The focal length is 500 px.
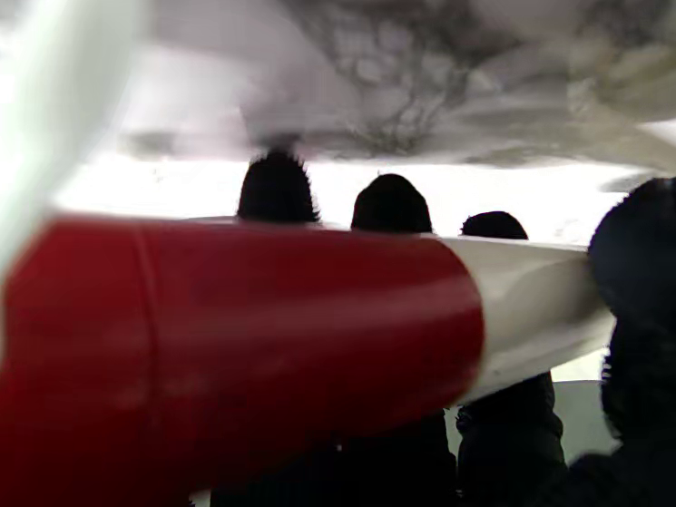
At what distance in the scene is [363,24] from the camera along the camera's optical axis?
6.4cm

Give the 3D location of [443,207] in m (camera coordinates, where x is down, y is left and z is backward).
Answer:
(-0.018, -0.041, -0.189)

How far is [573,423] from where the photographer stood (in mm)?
740

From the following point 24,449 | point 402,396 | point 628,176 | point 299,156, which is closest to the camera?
point 24,449

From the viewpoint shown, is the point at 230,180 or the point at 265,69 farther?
the point at 230,180

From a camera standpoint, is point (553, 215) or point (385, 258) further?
point (553, 215)

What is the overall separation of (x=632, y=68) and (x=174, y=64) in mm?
73

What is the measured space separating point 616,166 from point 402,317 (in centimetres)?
10.4

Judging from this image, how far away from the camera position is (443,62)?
7.4 cm

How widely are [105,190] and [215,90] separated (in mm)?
77

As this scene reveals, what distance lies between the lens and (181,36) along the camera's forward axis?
0.220 feet

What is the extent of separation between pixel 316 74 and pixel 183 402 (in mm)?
52

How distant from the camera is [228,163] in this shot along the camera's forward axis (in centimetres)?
12.7

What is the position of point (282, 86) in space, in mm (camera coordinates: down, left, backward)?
(-28, 9, -82)

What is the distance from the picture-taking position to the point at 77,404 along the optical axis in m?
0.051

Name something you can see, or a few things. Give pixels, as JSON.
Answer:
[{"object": "cup brush", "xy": [193, 336]}]

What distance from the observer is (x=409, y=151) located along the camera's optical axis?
0.118 meters

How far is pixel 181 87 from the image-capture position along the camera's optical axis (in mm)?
82
